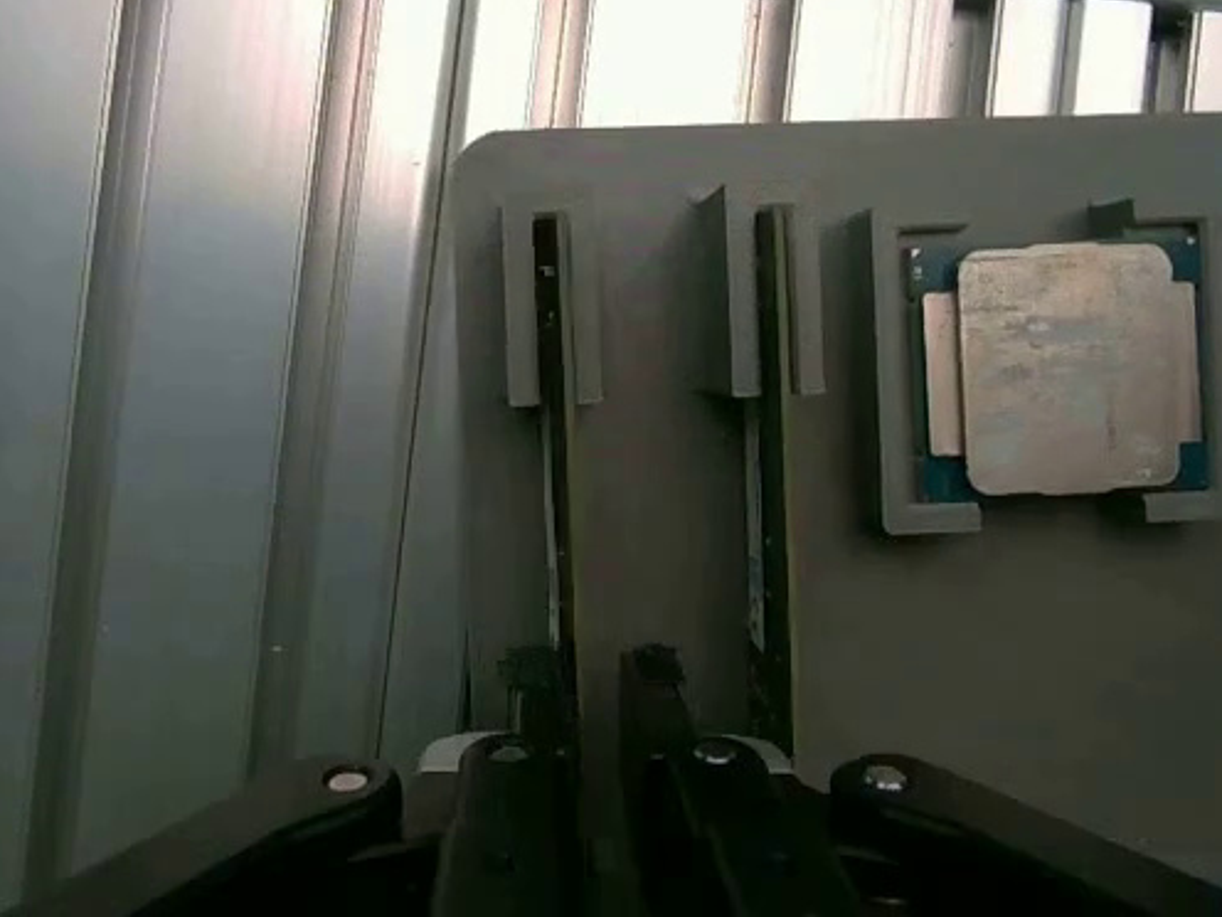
The processor chip at [1060, 361] has a width of 4 centimetres.
The grey holder at [646, 228] has a depth from the camera of 18 centimetres.
